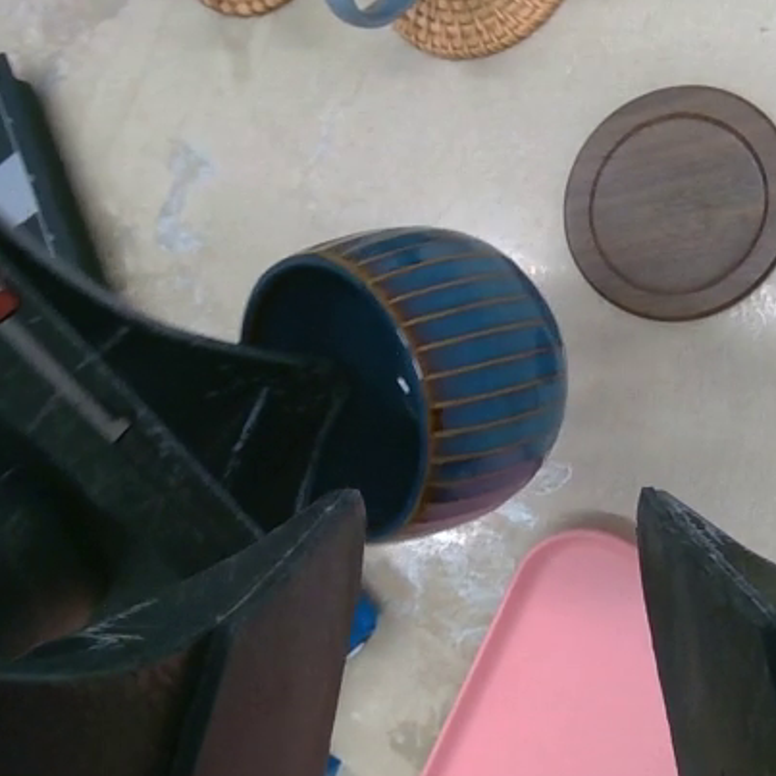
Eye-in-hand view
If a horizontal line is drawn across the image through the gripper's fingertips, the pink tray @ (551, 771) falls below it.
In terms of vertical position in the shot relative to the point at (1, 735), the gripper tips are further up.
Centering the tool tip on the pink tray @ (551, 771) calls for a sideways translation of 0.023 meters to the right.
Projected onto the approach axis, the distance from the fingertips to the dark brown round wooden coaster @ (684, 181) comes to 0.174 meters.
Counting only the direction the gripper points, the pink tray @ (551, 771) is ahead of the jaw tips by 0.012 meters.
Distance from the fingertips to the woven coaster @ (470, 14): 0.254 meters.
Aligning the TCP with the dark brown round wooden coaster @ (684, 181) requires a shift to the right.
